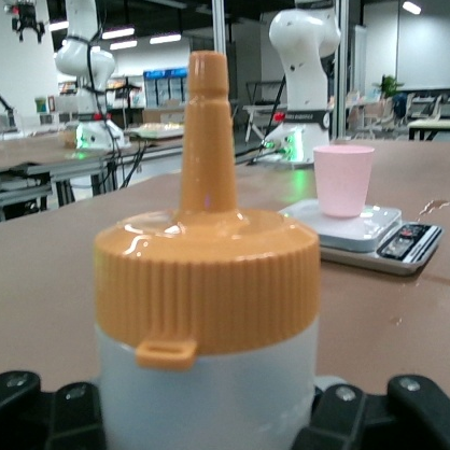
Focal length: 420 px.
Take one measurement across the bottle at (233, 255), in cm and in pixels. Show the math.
Real span ≈ 4.8 cm
Edge pixels: (95, 255), (319, 255)
Span in the image = 319 - 95 = 224 px
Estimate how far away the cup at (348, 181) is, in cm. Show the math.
Real span ≈ 6.4 cm
Edge pixels: (315, 181), (368, 181)
Span in the image = 368 - 315 = 53 px
Distance from the camera = focal length · real span / span in the image = 420 · 6.4 / 53 = 50.7 cm
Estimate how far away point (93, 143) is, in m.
1.66
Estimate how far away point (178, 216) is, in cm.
9.7
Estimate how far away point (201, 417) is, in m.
0.08
